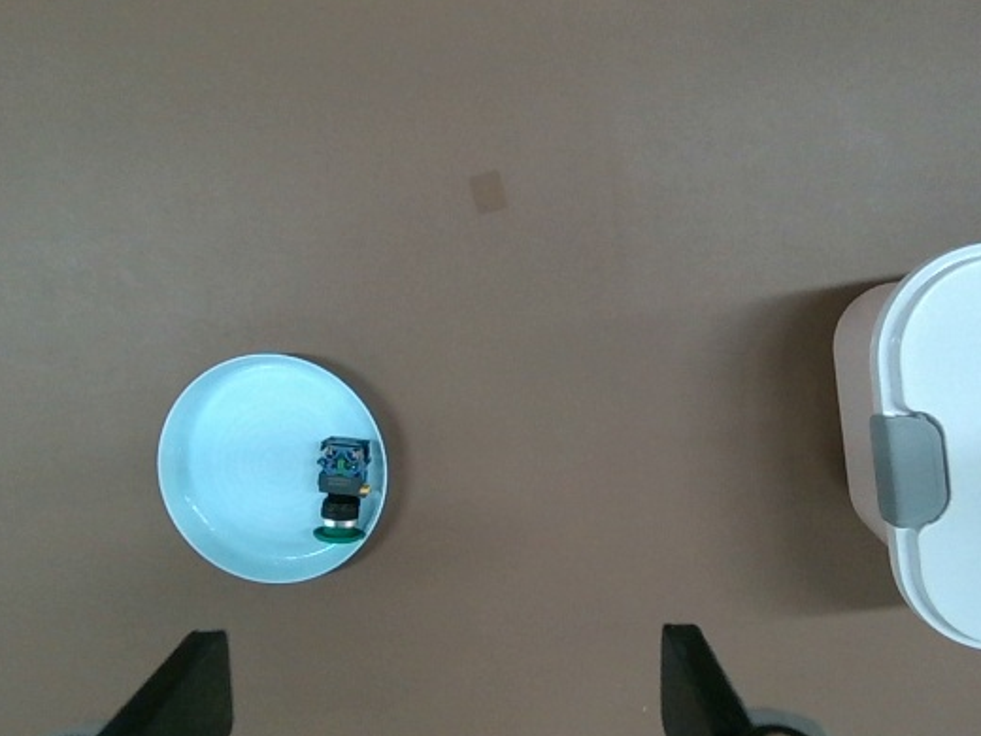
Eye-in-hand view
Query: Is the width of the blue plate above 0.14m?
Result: Yep
